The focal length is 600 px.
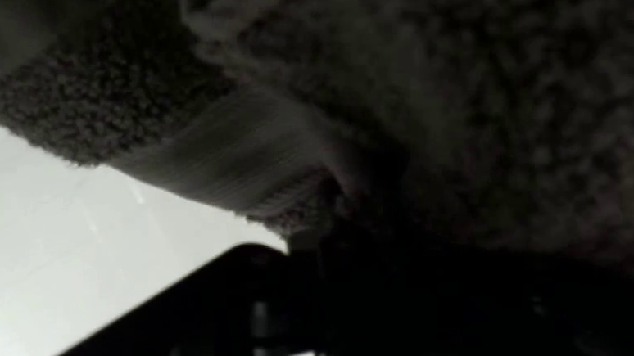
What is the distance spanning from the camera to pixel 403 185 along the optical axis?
125 millimetres

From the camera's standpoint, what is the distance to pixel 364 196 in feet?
0.429

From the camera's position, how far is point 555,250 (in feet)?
0.384

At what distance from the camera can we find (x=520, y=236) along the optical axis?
115 mm

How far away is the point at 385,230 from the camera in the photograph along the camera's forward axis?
12.9cm

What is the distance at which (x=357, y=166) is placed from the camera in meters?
0.126
